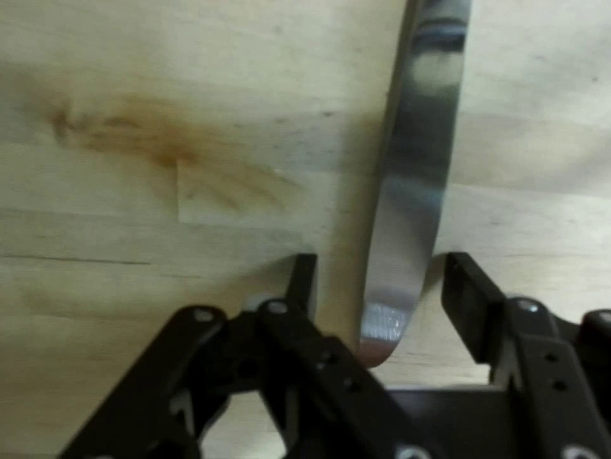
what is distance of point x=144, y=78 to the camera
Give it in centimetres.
12.7

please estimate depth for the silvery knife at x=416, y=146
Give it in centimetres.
14.2

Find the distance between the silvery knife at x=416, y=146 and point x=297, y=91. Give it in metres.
0.040

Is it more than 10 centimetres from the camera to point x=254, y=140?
yes

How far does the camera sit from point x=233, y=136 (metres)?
0.138

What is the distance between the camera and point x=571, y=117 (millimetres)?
141

